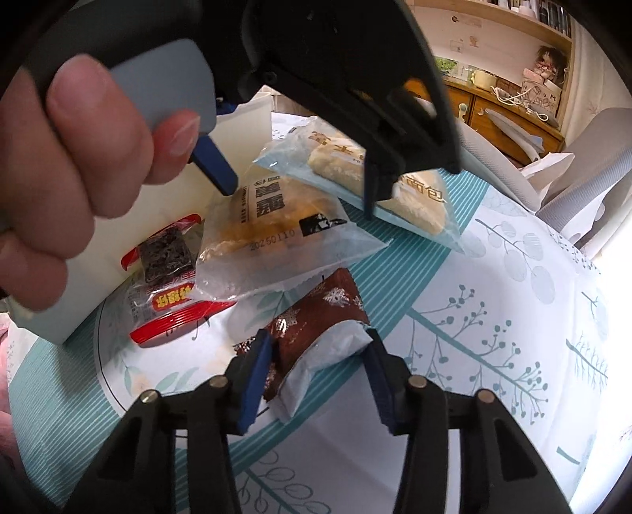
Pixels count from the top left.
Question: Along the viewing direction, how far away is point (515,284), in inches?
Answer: 5.7 in

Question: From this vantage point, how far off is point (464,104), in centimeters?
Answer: 57.4 cm

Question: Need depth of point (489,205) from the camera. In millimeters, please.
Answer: 204 mm

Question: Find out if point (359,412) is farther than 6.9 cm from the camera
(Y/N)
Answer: Y

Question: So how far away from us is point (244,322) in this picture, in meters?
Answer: 0.142 m

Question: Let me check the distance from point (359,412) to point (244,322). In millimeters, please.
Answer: 85 mm

